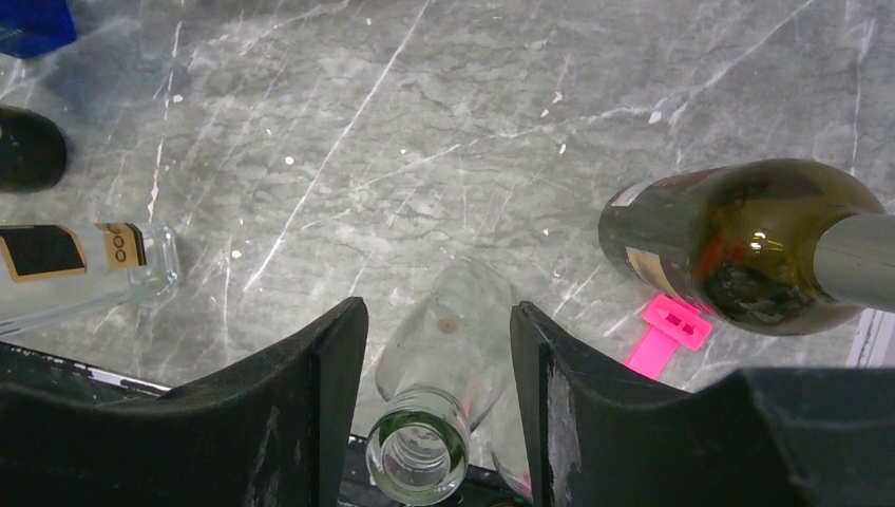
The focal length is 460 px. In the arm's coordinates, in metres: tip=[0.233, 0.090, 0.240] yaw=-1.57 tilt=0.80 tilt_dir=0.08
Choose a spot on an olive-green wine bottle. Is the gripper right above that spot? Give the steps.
Olive-green wine bottle: at (32, 142)
Spot straight below the gripper: (474, 253)
Error right in the picture ≈ -0.361 m
Error up in the picture ≈ 0.093 m
Picture right, in the arm's axes = (cos(yaw), sin(yaw)) = (cos(-1.57), sin(-1.57)) = (0.001, -1.000)
Picture up, in the arm's axes = (-sin(yaw), cos(yaw)) = (1.000, 0.001)
Move = error right × picture right + error up × picture up = -0.361 × (0.001, -1.000) + 0.093 × (1.000, 0.001) = (0.093, 0.361) m
New position = tip + move = (0.233, 0.090) + (0.093, 0.361) = (0.326, 0.451) m
Distance to move = √(0.093² + 0.361²) = 0.373 m
Lined up (within 0.02 m)? 0.373 ≥ 0.02, so no
